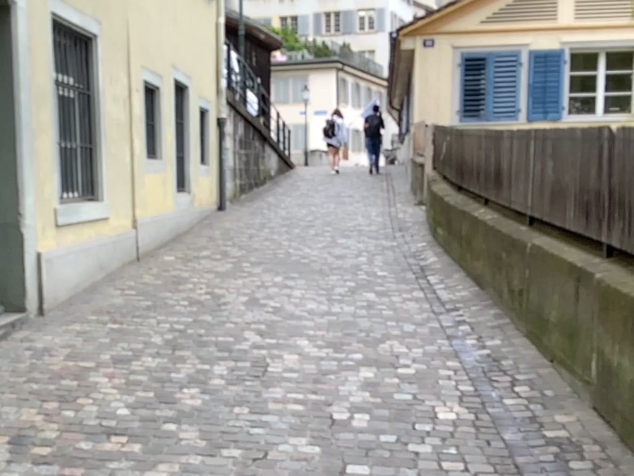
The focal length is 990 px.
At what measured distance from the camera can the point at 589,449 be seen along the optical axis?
430 cm

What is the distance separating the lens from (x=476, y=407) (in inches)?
194

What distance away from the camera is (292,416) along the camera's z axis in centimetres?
468

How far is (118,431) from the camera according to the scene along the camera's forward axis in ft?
14.3

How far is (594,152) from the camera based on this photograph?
4.91 m
